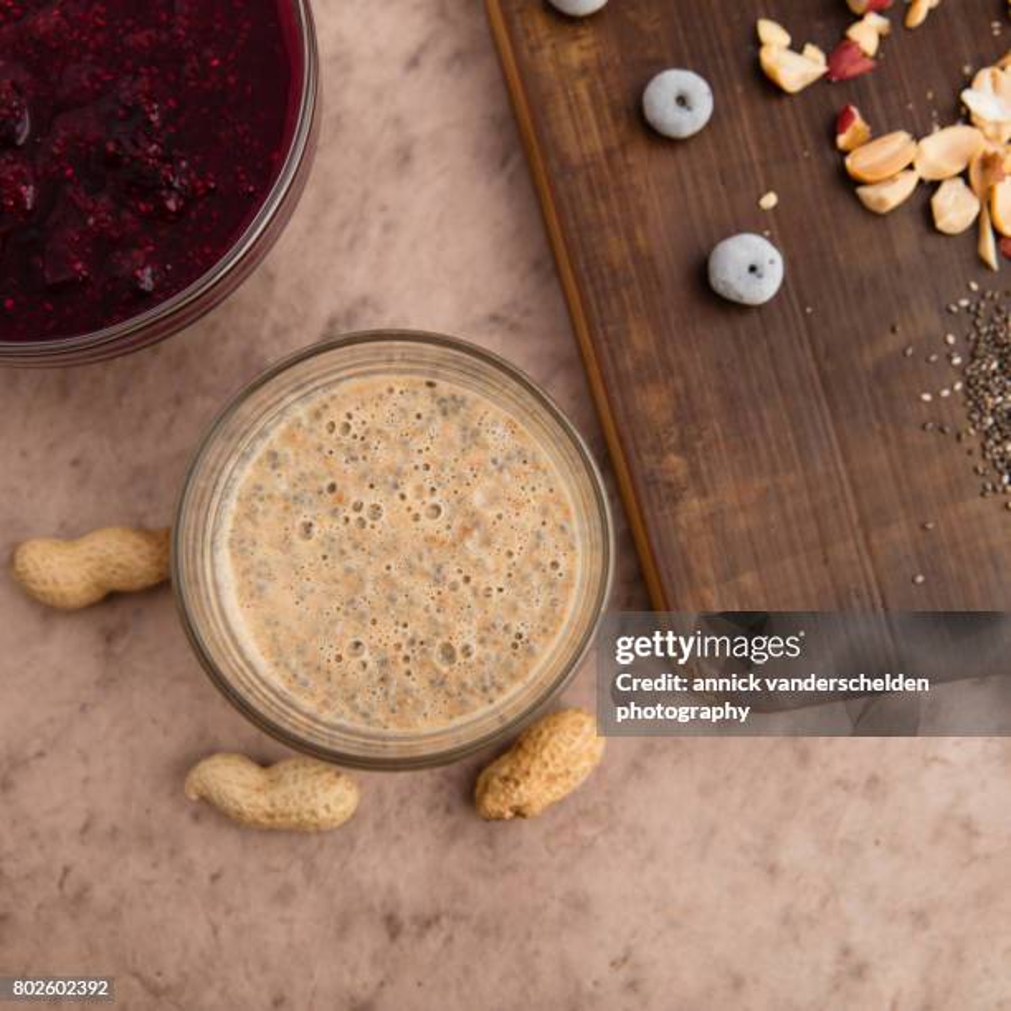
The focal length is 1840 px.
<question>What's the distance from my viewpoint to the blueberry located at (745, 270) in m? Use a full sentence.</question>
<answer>The distance between the lens and the blueberry located at (745, 270) is 0.375 m.</answer>
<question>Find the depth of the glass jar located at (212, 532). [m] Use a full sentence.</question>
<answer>The distance between the lens and the glass jar located at (212, 532) is 0.365 m.</answer>
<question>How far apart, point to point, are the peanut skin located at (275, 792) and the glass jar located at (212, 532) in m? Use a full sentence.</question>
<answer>As the crow flies, the peanut skin located at (275, 792) to the glass jar located at (212, 532) is 0.058 m.</answer>
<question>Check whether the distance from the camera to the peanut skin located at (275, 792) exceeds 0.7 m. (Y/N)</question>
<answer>N</answer>
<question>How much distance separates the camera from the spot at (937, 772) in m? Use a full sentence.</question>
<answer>Measured from the camera, the spot at (937, 772) is 0.399 m away.</answer>
